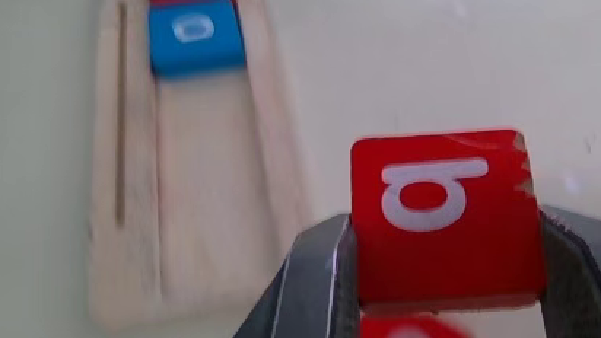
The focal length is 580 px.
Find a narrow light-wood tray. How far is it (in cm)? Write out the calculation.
Location: (199, 200)
Opposite edges: (94, 146), (293, 131)
Apparent span = √((293 − 94)² + (146 − 131)²) = 200 px
True span ≈ 6.4 cm
Depth = focal length × true span / apparent span = 580 × 6.4 / 200 = 18.6 cm
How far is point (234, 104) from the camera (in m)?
0.199
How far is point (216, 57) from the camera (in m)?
0.207
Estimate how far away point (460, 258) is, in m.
0.095
